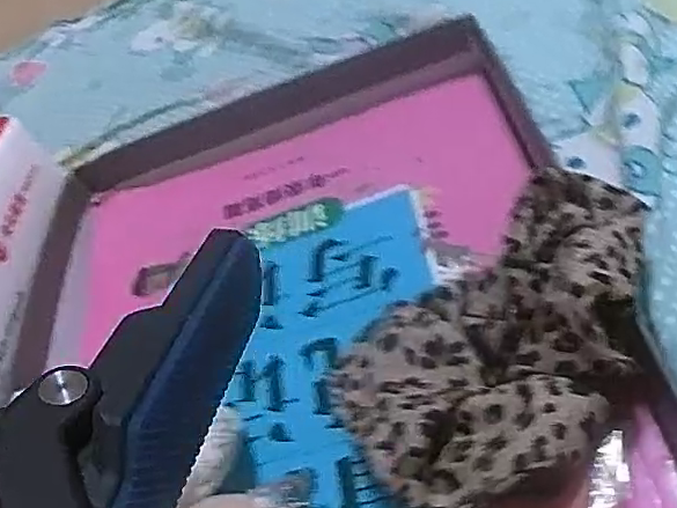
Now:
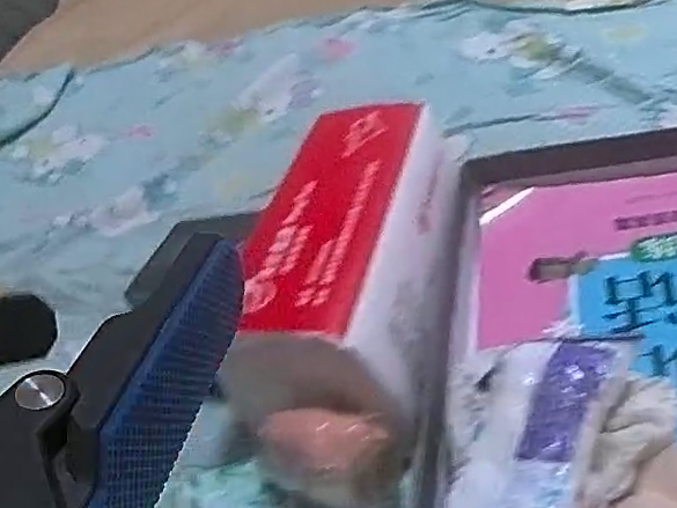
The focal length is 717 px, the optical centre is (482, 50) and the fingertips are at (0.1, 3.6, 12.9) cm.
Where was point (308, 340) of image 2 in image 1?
out of view
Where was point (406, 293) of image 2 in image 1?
out of view
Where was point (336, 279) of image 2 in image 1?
out of view
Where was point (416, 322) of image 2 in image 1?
out of view
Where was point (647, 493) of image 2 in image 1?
out of view
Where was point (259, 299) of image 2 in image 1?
out of view
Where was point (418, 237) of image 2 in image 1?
out of view
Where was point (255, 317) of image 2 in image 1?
out of view
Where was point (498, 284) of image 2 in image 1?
[102, 306]
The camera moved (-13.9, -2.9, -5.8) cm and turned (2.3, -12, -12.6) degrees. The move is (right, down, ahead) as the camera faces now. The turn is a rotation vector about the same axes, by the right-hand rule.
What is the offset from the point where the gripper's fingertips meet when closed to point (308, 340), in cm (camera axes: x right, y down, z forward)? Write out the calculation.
Same point in image 1: out of view, so can't triangulate
Depth ≈ 25.0 cm
Right of the camera ≈ -6.6 cm
Down from the camera ≈ 11.0 cm
Offset = (right, down, depth) − fingertips = (-6.6, 11.0, 25.0) − (0.1, 3.6, 12.9) = (-6.7, 7.4, 12.1) cm
If I closed now, would that point be between the fingertips? no
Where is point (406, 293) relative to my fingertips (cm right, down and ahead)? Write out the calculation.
Same point in image 1: out of view, so can't triangulate
Depth ≈ 30.3 cm
Right of the camera ≈ -3.4 cm
Down from the camera ≈ 10.7 cm
Offset = (right, down, depth) − fingertips = (-3.4, 10.7, 30.3) − (0.1, 3.6, 12.9) = (-3.5, 7.1, 17.4) cm
If I closed now, would that point be between the fingertips? no
